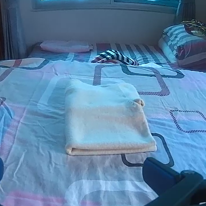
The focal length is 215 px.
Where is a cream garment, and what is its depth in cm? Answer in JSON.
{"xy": [105, 118], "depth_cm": 47.2}
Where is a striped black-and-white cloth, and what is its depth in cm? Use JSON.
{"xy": [115, 56], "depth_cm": 130.7}
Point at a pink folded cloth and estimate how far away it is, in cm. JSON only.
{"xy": [65, 46], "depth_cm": 207.9}
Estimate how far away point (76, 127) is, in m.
0.448
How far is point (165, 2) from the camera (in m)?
2.143
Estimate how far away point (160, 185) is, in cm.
10.9
